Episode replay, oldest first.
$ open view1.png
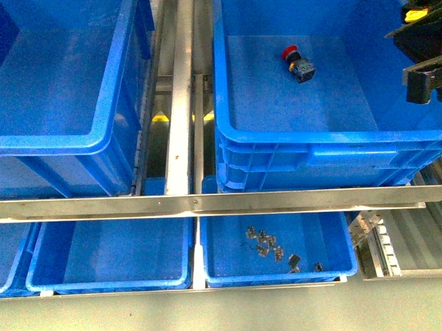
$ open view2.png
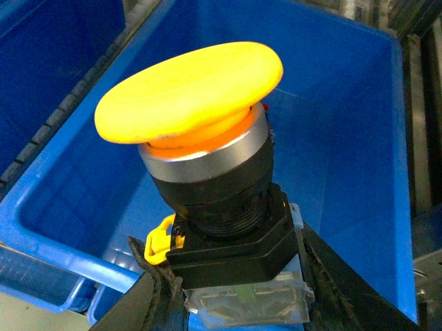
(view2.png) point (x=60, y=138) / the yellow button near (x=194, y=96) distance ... 239 mm
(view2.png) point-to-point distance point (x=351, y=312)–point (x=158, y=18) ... 388 mm
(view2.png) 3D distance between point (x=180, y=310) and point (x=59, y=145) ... 226 mm
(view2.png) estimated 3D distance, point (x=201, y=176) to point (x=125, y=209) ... 336 mm
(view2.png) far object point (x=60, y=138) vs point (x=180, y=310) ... point (x=60, y=138)
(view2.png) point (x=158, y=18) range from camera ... 355 mm
